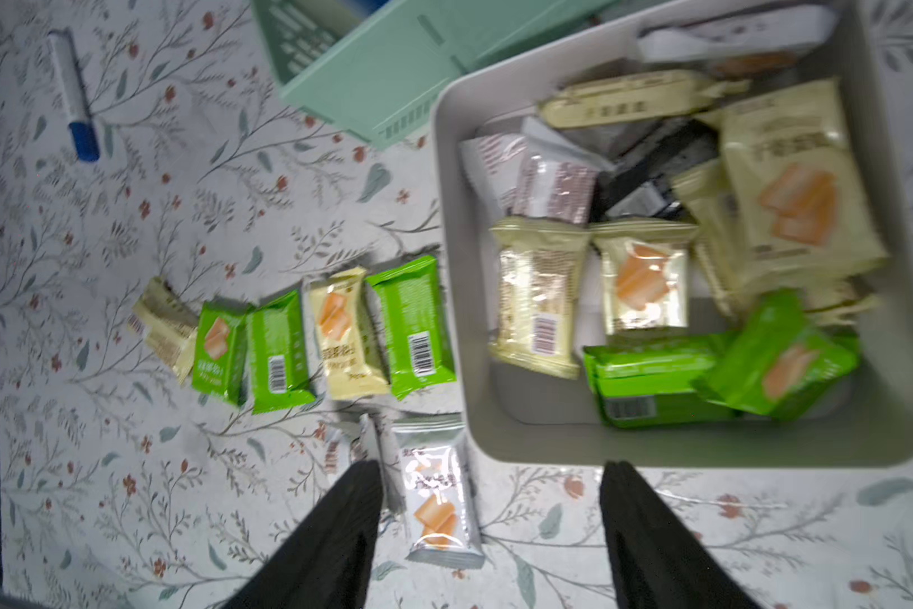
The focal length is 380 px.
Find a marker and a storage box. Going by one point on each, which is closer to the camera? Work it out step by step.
Marker: at (76, 111), depth ≈ 39.5 cm
Storage box: at (531, 414), depth ≈ 23.5 cm
Compare the depths: 23.5 < 39.5
Closer to the camera: storage box
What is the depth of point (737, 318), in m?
0.183
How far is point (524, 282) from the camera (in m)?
0.209
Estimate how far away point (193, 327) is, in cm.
32.9
